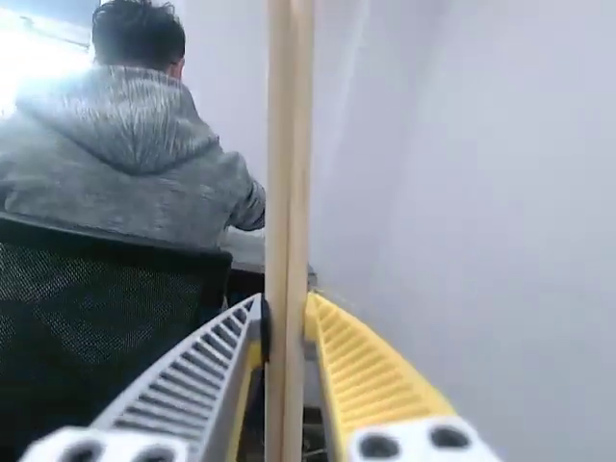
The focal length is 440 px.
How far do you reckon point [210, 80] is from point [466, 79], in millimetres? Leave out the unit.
882

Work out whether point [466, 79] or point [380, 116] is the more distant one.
point [380, 116]

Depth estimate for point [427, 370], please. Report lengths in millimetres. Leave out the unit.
1107

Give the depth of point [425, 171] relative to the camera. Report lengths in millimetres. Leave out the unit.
1200

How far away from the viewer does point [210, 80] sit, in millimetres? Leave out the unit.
1560

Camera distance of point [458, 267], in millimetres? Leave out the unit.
1041

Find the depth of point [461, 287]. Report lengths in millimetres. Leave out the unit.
1021

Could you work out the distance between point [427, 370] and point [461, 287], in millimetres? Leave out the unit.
243

